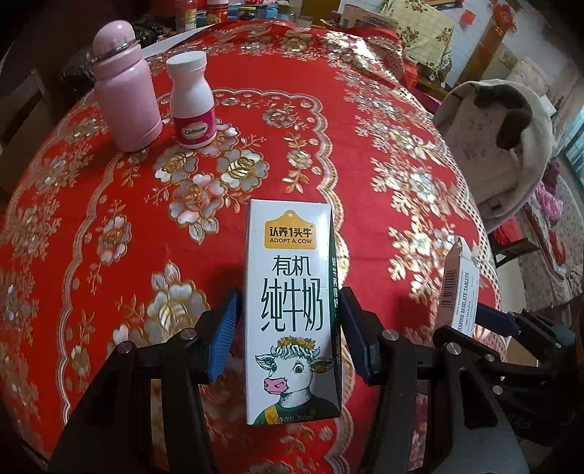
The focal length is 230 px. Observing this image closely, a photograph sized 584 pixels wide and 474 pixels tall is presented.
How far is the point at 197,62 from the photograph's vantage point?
146 millimetres

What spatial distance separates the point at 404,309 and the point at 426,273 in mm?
50

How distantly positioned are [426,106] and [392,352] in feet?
5.25

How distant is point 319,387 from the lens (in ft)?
0.29

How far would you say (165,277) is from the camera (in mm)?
162

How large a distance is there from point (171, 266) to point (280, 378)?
129 mm

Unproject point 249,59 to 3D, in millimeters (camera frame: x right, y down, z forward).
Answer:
(-87, -395, 376)

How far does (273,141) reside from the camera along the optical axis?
249 mm

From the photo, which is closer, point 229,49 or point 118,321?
point 118,321

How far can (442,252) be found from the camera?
0.22 meters

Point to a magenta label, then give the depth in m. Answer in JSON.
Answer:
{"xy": [195, 128], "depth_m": 0.201}

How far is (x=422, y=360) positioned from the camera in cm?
6.4

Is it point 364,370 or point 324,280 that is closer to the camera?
point 364,370

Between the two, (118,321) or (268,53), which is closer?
(118,321)

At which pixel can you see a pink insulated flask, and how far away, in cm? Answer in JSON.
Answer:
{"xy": [126, 88], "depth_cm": 14.3}

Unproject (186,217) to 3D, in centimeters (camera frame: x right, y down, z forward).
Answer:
(-9.2, -1.9, 18.9)

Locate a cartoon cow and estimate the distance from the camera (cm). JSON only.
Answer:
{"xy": [294, 372], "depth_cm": 8.9}

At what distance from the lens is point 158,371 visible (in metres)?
0.06

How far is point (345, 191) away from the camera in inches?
9.02

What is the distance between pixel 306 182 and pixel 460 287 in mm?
174
